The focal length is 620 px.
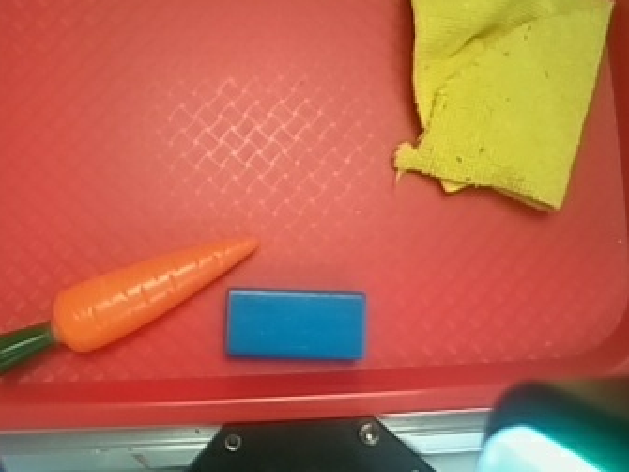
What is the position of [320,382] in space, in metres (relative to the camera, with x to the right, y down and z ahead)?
(0.003, 0.065, 0.276)

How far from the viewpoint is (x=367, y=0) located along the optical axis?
1.001 feet

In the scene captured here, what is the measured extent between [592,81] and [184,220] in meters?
0.206

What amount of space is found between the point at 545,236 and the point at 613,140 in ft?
0.198

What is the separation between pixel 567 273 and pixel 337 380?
122mm

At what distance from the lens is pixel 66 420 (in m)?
0.257

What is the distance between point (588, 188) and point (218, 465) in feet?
0.709

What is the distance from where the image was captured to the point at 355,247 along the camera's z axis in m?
0.292

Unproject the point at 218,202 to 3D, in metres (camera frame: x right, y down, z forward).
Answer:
(-0.044, -0.016, 0.287)

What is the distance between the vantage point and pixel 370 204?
29.5 centimetres

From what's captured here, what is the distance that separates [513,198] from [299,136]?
10.6 centimetres

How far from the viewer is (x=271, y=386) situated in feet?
0.896

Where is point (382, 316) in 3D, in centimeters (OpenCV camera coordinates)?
(3.2, 3.7, 29.0)

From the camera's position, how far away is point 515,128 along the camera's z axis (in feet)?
0.967

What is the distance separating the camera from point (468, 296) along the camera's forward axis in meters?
0.296

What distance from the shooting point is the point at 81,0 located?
0.953 ft

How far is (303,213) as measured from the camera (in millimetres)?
291

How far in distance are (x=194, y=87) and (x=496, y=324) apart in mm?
181
